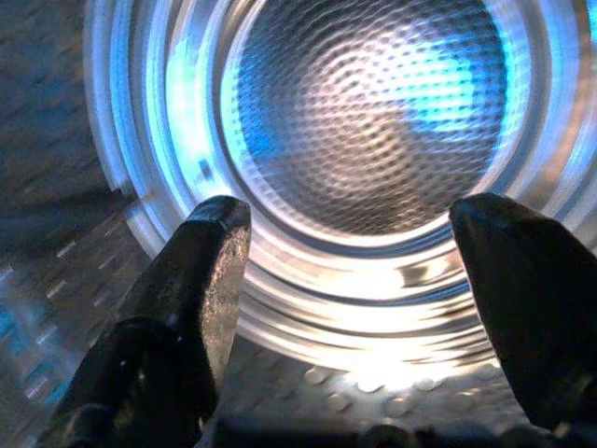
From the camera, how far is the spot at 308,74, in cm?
44.3 cm.

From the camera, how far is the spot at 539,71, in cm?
37.3 cm.

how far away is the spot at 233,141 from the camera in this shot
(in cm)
48.8 cm.

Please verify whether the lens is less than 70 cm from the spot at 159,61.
Yes.

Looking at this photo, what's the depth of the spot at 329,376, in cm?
41.8 cm.

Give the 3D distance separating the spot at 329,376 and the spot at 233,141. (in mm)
308 mm.

